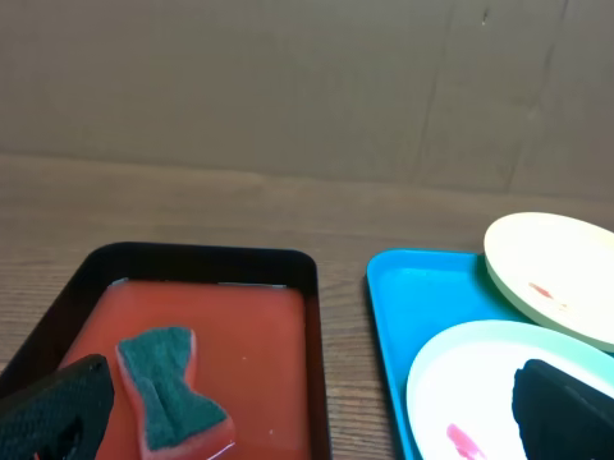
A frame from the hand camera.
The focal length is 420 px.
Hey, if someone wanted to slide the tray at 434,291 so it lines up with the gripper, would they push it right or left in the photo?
left

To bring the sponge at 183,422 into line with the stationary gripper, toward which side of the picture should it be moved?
right

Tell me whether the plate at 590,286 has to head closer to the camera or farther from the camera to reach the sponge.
closer

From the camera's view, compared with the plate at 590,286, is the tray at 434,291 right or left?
left

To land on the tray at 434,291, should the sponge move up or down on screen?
up

